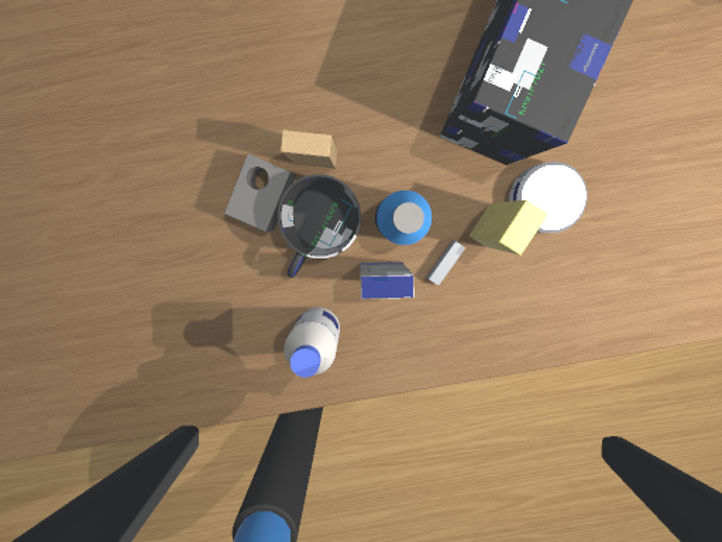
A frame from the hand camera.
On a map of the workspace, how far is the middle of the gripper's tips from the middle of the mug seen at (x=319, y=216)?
~8.2 cm
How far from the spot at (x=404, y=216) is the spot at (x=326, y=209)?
~15.0 cm
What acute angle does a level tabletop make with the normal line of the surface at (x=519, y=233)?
~90°
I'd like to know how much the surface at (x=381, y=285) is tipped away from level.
~0°
